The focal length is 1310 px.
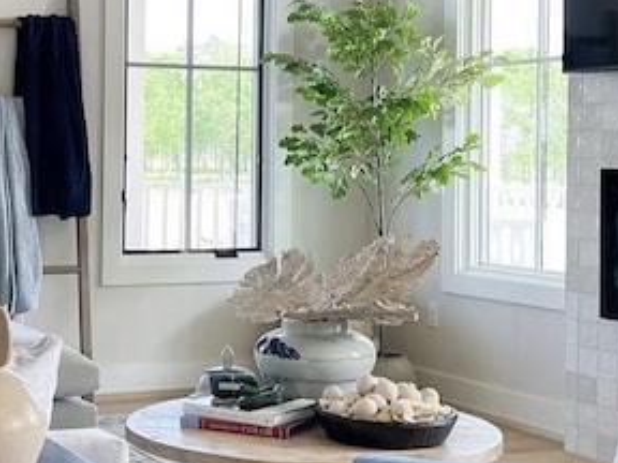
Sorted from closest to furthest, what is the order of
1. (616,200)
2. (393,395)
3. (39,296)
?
(393,395) < (616,200) < (39,296)

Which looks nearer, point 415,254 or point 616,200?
point 415,254

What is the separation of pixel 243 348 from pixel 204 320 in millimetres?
237

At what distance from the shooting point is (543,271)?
18.0 ft

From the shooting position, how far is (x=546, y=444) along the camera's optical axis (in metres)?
5.20

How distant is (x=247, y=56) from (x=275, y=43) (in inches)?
6.0

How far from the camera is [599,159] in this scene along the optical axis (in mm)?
4707

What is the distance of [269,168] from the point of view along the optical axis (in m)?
6.14

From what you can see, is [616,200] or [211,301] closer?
[616,200]

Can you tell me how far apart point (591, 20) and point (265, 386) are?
200 cm

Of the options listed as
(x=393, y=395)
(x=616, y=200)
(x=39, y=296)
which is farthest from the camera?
(x=39, y=296)

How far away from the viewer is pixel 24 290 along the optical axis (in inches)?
208

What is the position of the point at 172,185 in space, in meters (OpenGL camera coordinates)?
(-0.62, 0.21, -5.97)

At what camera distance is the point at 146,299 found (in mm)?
5824

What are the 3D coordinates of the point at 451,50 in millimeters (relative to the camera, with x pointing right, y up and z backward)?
(624, 798, -5834)

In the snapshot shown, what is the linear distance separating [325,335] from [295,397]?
6.8 inches

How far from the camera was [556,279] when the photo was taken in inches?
212

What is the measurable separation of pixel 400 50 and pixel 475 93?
0.39 meters

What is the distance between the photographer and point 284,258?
3447 mm

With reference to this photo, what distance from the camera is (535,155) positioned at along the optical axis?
5521 mm

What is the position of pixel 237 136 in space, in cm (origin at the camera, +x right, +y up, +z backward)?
(-34, 45, -613)

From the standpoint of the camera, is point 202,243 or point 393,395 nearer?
point 393,395

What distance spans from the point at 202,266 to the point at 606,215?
198 cm
